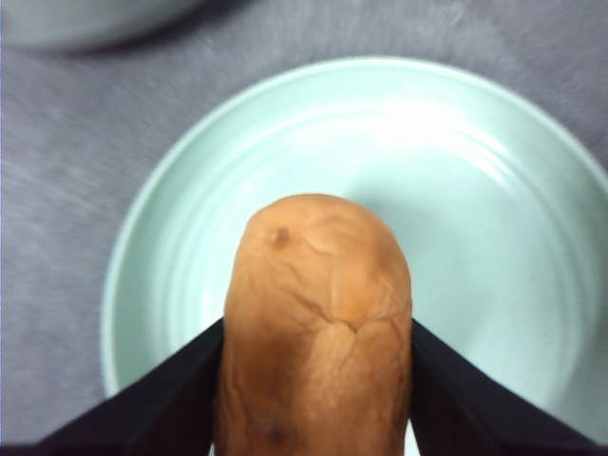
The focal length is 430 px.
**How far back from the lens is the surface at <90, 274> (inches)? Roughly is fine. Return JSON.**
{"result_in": 8}

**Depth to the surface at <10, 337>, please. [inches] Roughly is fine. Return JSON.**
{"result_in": 8}

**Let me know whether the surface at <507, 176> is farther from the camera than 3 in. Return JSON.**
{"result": true}

